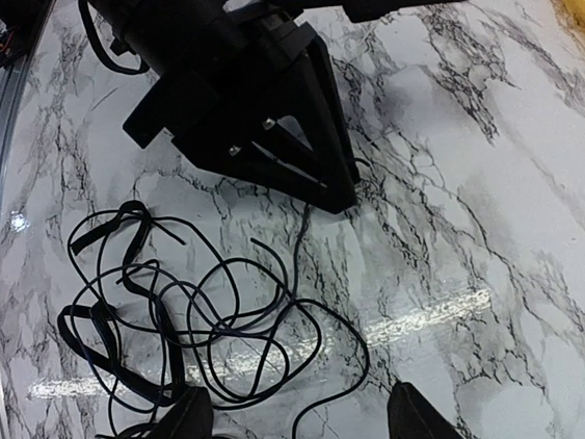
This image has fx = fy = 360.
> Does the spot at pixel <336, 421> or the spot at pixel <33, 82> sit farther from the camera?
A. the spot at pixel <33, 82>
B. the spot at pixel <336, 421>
A. the spot at pixel <33, 82>
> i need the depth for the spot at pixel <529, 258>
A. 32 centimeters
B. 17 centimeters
B. 17 centimeters
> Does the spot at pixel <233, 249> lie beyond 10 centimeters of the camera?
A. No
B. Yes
B. Yes
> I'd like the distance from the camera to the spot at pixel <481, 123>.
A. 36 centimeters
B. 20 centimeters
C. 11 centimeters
B. 20 centimeters
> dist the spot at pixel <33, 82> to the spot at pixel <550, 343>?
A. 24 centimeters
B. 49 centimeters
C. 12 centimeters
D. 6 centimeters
B. 49 centimeters
